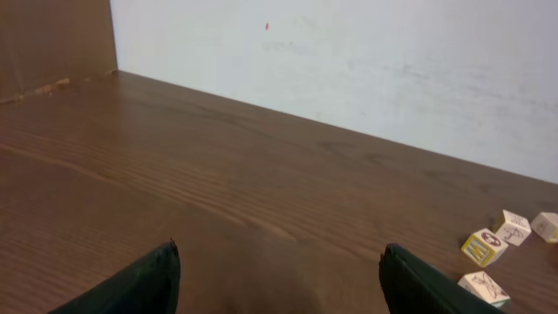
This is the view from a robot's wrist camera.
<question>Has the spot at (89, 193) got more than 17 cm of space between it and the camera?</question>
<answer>Yes.</answer>
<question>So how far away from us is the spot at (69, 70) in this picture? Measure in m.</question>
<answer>Approximately 0.562 m.</answer>
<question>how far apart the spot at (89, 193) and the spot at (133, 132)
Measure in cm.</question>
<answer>Somewhere around 15.5 cm.</answer>
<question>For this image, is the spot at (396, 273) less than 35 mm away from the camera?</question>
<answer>No.</answer>
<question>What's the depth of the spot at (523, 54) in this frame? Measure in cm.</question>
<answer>Close to 46.9 cm.</answer>
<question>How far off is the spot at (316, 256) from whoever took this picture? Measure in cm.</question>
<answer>Around 30.8 cm.</answer>
